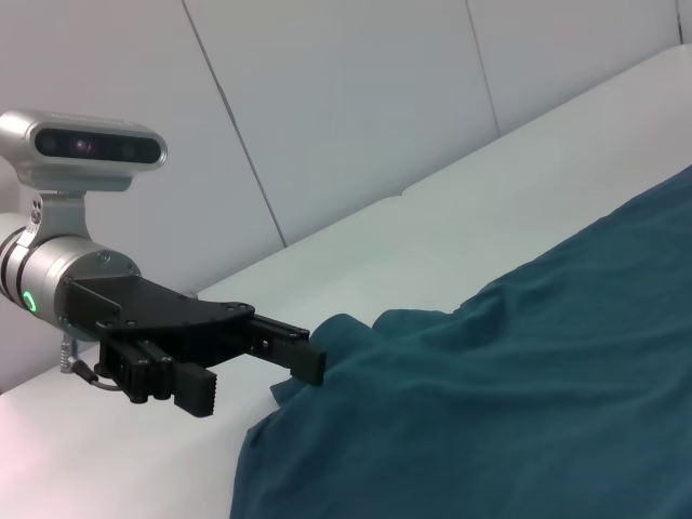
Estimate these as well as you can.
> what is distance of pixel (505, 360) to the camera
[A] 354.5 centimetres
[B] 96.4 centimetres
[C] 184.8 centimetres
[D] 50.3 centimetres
D
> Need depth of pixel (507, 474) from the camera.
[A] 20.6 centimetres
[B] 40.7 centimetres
B
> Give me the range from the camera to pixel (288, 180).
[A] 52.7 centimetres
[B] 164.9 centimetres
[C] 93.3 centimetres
C
